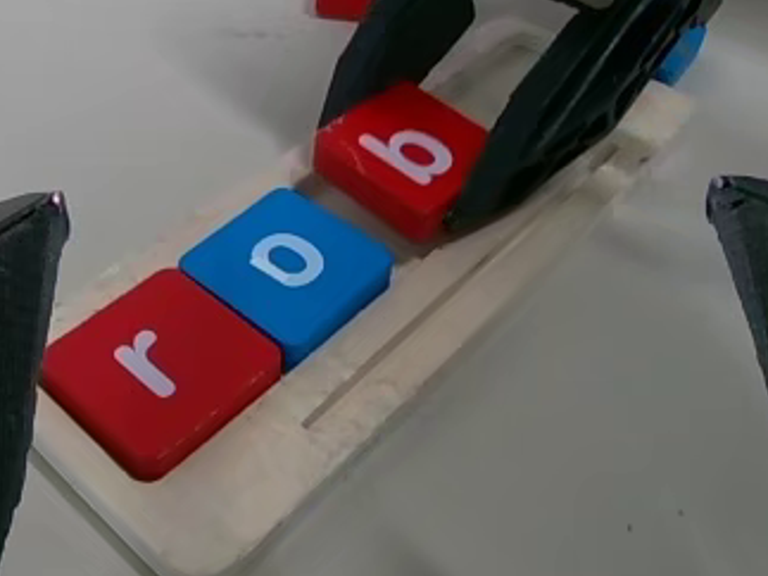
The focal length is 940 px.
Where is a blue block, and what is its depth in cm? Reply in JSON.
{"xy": [291, 267], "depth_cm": 18.0}
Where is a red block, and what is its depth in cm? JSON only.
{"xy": [153, 374], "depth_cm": 16.0}
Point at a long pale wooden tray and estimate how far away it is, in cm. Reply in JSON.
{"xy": [200, 522], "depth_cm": 14.6}
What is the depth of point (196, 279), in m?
0.176
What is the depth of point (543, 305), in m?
0.186
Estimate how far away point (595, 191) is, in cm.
21.2
